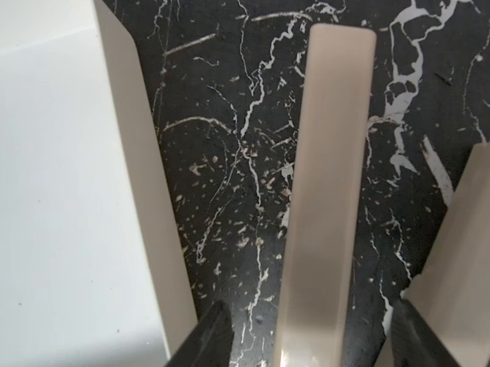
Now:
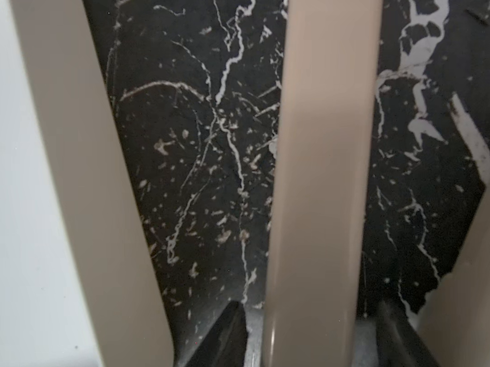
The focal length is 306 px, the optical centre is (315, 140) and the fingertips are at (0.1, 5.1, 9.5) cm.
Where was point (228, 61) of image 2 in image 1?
[252, 103]
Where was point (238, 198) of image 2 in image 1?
[255, 212]
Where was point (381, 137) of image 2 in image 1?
[369, 168]
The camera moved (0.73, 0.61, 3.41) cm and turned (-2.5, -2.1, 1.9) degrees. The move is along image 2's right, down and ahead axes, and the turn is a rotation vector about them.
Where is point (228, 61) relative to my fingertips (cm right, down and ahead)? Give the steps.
Same point in image 1: (252, 103)
Lens distortion: small
Without the rotation = (252, 103) rotated by (2.5, 2.1, -1.9) degrees = (262, 92)
Disparity in x = 262 − 228 = 34 px
Pixels from centre = 262 − 315 = -53 px
Depth = (focal length × move right − pixels from centre × move ahead) / disparity = (306 × 0.73 − (-53) × 3.41) / 34 = (223.38 − (-180.73)) / 34 = 404.11 / 34 = 11.9 cm
Right of the camera ≈ -3.4 cm
Down from the camera ≈ -2.9 cm
From the fingertips = (right, down, depth) − fingertips = (-3.4, -2.9, 11.9) − (0.1, 5.1, 9.5) = (-3.5, -8.0, 2.4) cm
Would closing now pinch that exact spot? no
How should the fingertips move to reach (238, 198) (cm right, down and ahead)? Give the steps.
Same point in image 1: (255, 212)
Lens distortion: small
Without the rotation = (255, 212) rotated by (2.5, 2.1, -1.9) degrees = (269, 199)
Disparity in x = 269 − 238 = 31 px
Pixels from centre = 269 − 315 = -46 px
Depth = (focal length × move right − pixels from centre × move ahead) / disparity = (306 × 0.73 − (-46) × 3.41) / 31 = (223.38 − (-156.86)) / 31 = 380.24 / 31 = 12.3 cm
Right of the camera = (x − centre x) × depth / focal length = (238 − 315) × 12.3 / 306 = -3.1 cm
Down from the camera = (y − centre y) × depth / focal length = (198 − 140) × 12.3 / 306 = 2.3 cm
From the fingertips = (right, down, depth) − fingertips = (-3.1, 2.3, 12.3) − (0.1, 5.1, 9.5) = (-3.2, -2.8, 2.8) cm
Would closing now pinch that exact spot? no
